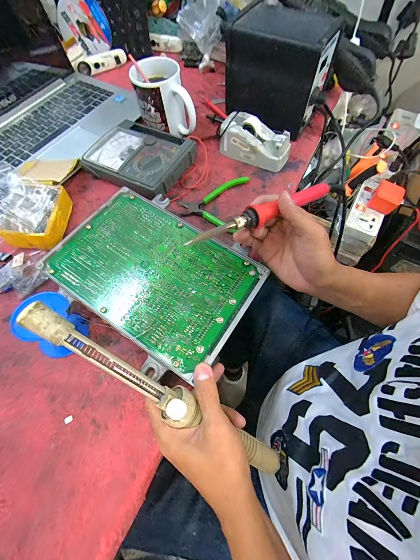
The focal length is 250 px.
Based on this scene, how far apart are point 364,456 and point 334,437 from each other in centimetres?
3.7

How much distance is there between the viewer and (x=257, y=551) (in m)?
0.21

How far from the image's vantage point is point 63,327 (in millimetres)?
194

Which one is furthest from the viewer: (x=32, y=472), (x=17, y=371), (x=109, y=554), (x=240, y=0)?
(x=240, y=0)

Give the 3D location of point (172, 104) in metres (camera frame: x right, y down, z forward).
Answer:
(-0.063, -0.297, 0.410)

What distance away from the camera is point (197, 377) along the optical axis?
24.4cm

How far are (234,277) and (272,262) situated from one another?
55mm

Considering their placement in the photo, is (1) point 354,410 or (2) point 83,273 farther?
(2) point 83,273

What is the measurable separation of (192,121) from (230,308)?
13.41 inches

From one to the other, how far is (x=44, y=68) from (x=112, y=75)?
16.8 centimetres

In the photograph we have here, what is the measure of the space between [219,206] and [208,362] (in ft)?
0.79

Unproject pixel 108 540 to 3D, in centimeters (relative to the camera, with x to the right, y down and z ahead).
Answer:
(-9.1, 23.5, 22.9)

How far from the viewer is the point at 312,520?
0.787 feet

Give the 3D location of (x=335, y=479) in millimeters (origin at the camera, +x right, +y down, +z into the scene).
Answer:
(115, 183, 226)

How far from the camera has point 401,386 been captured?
21.9 cm

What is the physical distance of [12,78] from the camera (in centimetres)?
58.2

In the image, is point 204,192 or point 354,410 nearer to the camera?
point 354,410

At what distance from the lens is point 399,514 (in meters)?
0.18

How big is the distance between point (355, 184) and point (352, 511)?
555 millimetres

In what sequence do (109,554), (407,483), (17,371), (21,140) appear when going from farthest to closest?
(21,140) → (17,371) → (109,554) → (407,483)

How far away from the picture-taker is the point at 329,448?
0.826ft

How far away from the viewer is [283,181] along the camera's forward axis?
0.40 m

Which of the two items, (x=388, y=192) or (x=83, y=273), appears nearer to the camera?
(x=83, y=273)
